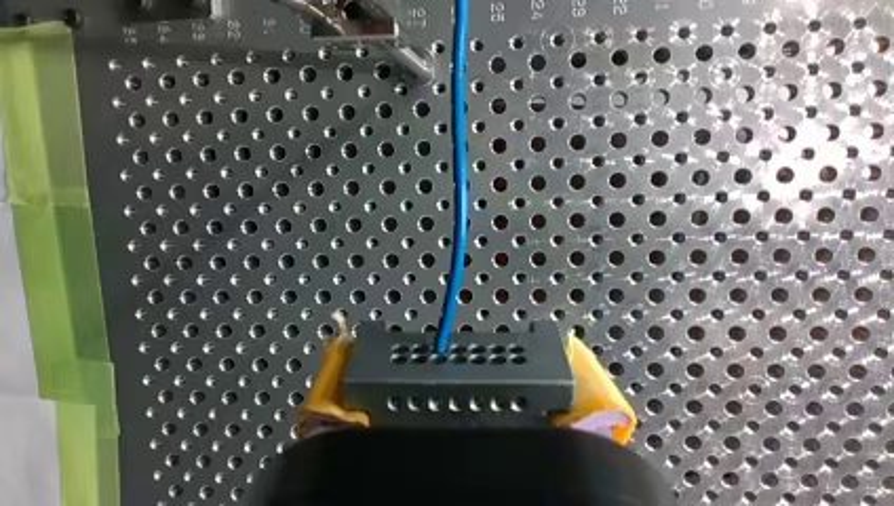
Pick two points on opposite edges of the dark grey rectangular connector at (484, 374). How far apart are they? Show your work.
Actual span ≈ 4.0 cm
Opposite edges: (346, 374), (570, 374)
Span in pixels = 570 − 346 = 224 px
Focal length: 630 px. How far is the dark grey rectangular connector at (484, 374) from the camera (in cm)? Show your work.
Depth = focal length × actual span ÷ span in pixels = 630 × 4.0 ÷ 224 = 11.2 cm
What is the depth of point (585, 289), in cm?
33.6
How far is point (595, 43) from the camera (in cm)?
31.6
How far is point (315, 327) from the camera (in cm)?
35.9
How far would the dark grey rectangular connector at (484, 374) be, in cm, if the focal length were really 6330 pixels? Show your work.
Depth = focal length × actual span ÷ span in pixels = 6330 × 4.0 ÷ 224 = 113.0 cm
